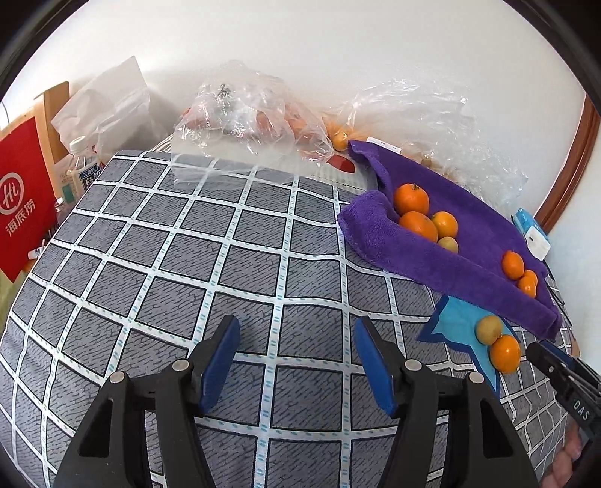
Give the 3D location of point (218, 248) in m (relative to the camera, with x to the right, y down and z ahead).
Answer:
(-0.054, -0.008, 0.154)

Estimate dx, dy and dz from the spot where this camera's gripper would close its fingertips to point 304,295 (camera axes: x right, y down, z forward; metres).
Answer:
(0.005, -0.013, 0.012)

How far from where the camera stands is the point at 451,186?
28.9 centimetres

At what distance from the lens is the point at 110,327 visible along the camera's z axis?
9.6 cm

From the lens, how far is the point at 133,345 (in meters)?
0.10

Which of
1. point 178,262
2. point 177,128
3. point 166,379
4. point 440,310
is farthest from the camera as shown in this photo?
point 177,128

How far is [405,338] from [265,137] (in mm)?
239

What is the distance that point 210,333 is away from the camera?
11.5 cm

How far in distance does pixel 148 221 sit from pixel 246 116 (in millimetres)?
170

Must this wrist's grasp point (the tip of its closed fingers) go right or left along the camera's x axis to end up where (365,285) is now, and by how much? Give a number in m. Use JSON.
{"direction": "right", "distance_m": 0.050}

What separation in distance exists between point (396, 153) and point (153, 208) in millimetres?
313

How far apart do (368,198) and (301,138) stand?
118mm

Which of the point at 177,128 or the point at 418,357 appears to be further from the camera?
the point at 177,128

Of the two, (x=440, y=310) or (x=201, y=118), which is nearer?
(x=440, y=310)

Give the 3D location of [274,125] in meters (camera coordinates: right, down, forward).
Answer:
(-0.027, -0.160, 0.239)

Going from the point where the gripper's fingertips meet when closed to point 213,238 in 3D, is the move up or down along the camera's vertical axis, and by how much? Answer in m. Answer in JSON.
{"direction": "up", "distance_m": 0.050}

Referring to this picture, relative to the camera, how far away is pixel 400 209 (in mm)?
220

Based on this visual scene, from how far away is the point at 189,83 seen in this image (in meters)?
0.33

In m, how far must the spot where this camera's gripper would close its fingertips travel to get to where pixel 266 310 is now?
0.02

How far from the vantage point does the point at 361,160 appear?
0.27m

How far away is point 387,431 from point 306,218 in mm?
167

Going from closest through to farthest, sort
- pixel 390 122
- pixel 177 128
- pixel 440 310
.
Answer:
pixel 440 310 → pixel 177 128 → pixel 390 122

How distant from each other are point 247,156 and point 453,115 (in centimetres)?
40.2

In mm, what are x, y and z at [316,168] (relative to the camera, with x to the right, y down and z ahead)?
(24, -115, 271)

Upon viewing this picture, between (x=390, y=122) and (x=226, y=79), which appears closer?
(x=226, y=79)

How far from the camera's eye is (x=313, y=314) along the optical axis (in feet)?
0.44

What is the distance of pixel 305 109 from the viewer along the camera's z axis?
0.930 feet
